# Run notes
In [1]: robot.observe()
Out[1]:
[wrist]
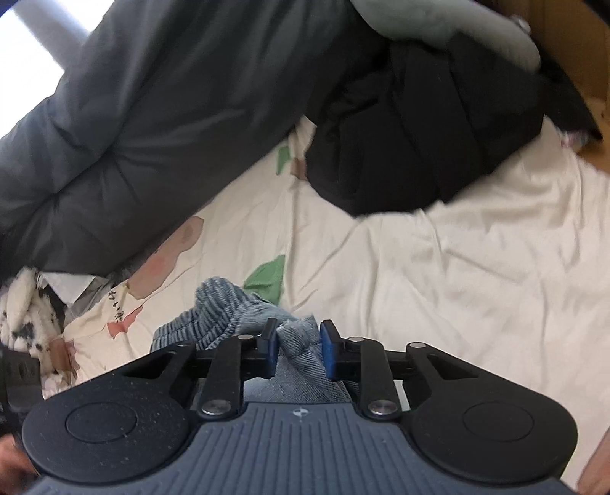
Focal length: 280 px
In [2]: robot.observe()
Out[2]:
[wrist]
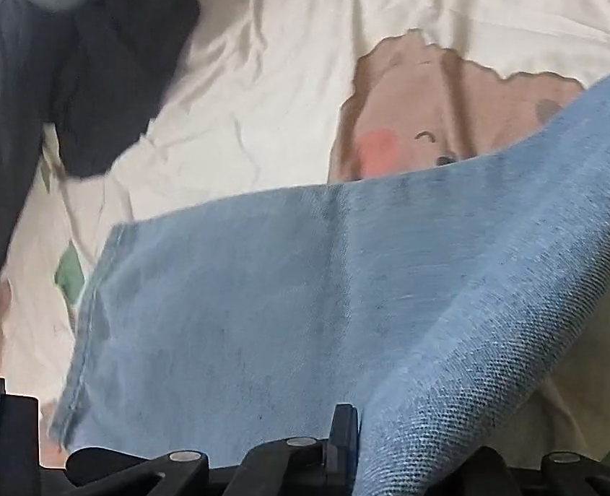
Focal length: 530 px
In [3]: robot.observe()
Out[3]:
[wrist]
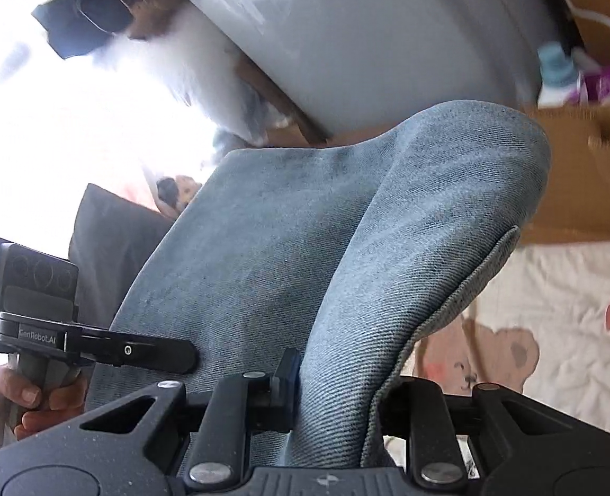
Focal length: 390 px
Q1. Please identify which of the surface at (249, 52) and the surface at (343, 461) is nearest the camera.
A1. the surface at (343, 461)

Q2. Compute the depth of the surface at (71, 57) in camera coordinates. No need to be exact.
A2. 30 in

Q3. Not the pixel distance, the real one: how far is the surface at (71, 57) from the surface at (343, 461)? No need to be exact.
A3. 41 in

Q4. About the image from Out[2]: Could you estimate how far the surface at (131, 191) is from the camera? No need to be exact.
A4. 21 in

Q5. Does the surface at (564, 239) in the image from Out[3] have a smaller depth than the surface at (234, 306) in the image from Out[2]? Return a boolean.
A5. false

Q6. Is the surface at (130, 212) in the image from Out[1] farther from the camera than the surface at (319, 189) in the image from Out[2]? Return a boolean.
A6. true

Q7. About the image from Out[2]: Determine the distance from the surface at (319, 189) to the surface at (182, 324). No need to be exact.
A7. 5 in

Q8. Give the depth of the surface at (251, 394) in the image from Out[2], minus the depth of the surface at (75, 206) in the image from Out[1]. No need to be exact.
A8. -3 in

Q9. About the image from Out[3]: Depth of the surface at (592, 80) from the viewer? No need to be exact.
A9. 14 in

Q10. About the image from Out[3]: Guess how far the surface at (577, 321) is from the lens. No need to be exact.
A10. 17 in

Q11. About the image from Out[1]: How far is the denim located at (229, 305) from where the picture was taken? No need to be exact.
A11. 8 in

